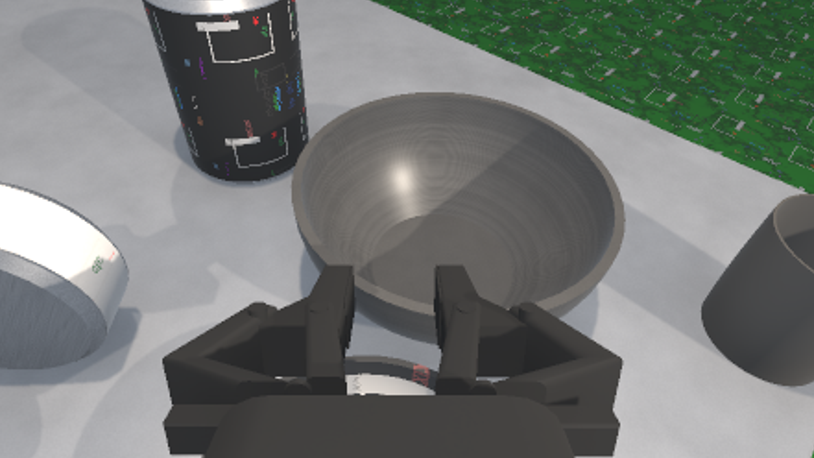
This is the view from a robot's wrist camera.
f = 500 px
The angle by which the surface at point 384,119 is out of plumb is 7°.
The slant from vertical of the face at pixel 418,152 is 28°.
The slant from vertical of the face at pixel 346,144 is 12°.
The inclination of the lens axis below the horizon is 47°.
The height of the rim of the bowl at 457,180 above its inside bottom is 5.9 centimeters.
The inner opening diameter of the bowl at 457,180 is 13.7 centimeters.
